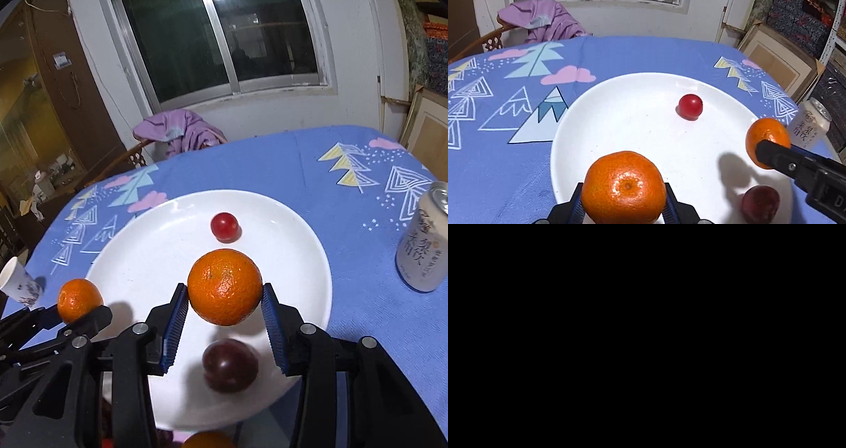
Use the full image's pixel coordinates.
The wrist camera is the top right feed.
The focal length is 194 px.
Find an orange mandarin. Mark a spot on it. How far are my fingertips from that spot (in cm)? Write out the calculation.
Where the fingertips would meet: pixel (622, 190), depth ≈ 13.1 cm
Orange mandarin: pixel (624, 192), depth ≈ 9.1 cm
Ahead = object depth − fingertip depth = 9.1 − 13.1 = -4.0 cm
Right of the fingertips ≈ 0.1 cm
Down from the fingertips ≈ -0.9 cm
Total distance = √(ahead² + right² + down²) = √((-4.0)² + 0.1² + (-0.9)²) = 4.1 cm
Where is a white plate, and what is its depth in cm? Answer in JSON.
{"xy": [626, 90], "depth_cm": 23.5}
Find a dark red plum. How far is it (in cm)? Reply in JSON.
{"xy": [759, 205], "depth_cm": 13.0}
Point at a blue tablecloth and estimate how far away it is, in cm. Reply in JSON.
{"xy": [484, 185], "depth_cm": 16.1}
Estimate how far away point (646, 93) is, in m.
0.25
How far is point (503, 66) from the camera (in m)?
0.30
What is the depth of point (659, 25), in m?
1.11
